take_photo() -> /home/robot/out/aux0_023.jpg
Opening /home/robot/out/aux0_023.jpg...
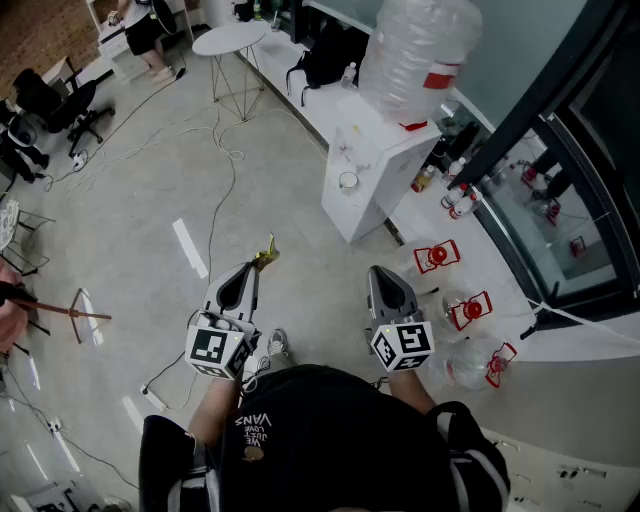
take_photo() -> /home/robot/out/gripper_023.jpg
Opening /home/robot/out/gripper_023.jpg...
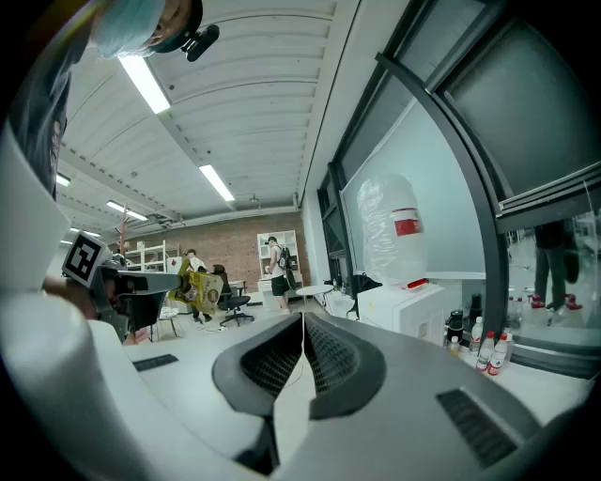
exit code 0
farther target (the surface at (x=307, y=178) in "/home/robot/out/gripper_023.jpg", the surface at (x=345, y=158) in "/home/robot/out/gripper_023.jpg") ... The surface at (x=307, y=178) in "/home/robot/out/gripper_023.jpg".
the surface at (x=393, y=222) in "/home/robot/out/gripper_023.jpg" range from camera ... 0.51 m.
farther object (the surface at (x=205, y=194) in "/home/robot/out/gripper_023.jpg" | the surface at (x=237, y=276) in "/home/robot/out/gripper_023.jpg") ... The surface at (x=237, y=276) in "/home/robot/out/gripper_023.jpg".
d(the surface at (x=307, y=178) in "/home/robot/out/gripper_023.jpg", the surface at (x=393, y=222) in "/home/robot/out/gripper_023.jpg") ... 2.73 m.
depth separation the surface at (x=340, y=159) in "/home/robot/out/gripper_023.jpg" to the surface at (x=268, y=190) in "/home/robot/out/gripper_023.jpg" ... 1.52 m.
